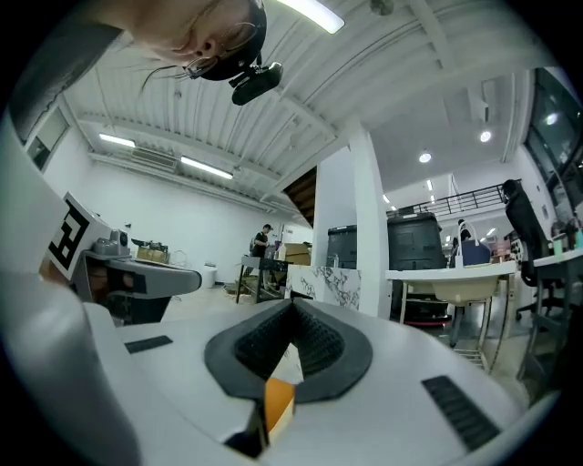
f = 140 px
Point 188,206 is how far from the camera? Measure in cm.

315.3 cm.

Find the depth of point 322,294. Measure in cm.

78.2 cm.

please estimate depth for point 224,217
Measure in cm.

373.7 cm.

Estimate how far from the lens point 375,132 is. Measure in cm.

341.4 cm.

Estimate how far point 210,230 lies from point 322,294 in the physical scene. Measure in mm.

3673 mm.

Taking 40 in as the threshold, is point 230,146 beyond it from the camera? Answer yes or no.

Yes.

